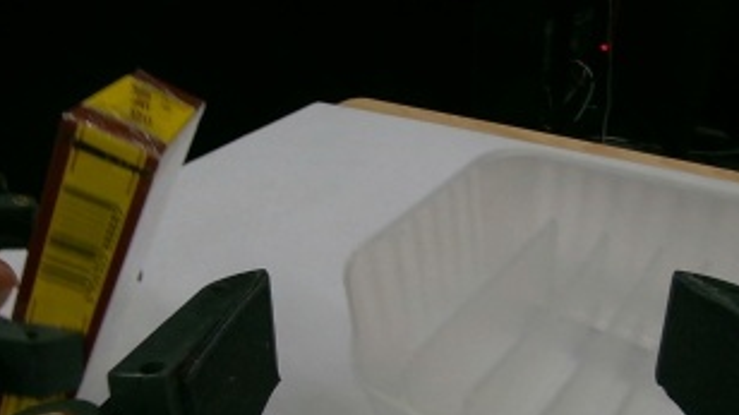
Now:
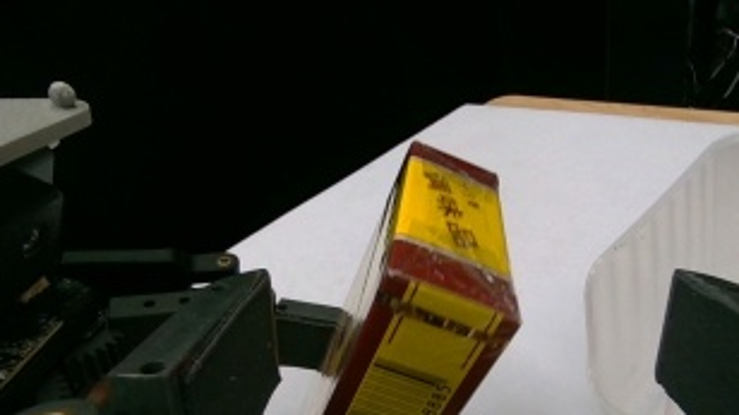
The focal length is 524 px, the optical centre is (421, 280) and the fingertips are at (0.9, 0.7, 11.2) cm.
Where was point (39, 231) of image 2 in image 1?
out of view
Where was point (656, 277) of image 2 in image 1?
[422, 269]
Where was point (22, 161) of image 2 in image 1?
out of view
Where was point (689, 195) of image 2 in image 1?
[454, 199]
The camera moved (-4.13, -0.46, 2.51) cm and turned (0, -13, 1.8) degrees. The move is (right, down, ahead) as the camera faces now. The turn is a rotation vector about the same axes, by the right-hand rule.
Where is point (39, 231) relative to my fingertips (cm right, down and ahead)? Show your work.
In image 1: out of view, so can't triangulate
Estimated depth ≈ 14.4 cm
Right of the camera = (x - centre x) * depth / focal length = (39 - 421) * 14.4 / 524 = -10.5 cm
Down from the camera = (y - centre y) * depth / focal length = (231 - 280) * 14.4 / 524 = -1.3 cm
From the fingertips = (right, down, depth) - fingertips = (-10.5, -1.3, 14.4) - (0.9, 0.7, 11.2) = (-11.4, -2.0, 3.2) cm
Would closing now pinch that exact spot? no
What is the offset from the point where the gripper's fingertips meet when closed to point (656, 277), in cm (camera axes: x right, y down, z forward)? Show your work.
In image 1: (422, 269)
Lens distortion: small
Corrected for the turn = (422, 269) rotated by (0, 13, -1.8) degrees = (543, 267)
Disparity in x = 543 - 656 = -113 px
Pixels from centre = 543 - 421 = 122 px
Depth = (focal length * move right - pixels from centre * move ahead) / disparity = (524 * (-4.13) - 122 * 2.51) / (-113) = (-2164.12 - 306.22) / (-113) = -2470.34 / (-113) = 21.9 cm
Right of the camera = (x - centre x) * depth / focal length = (656 - 421) * 21.9 / 524 = 9.8 cm
Down from the camera = (y - centre y) * depth / focal length = (277 - 280) * 21.9 / 524 = -0.1 cm
From the fingertips = (right, down, depth) - fingertips = (9.8, -0.1, 21.9) - (0.9, 0.7, 11.2) = (8.9, -0.8, 10.7) cm
Would closing now pinch that exact spot? no
